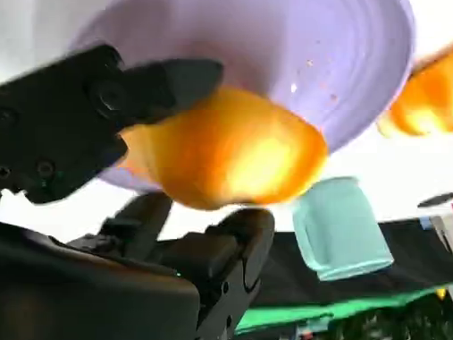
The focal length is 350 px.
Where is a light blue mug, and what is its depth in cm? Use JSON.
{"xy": [341, 241], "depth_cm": 34.9}
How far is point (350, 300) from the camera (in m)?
0.834
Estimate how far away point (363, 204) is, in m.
0.366
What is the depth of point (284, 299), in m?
0.806
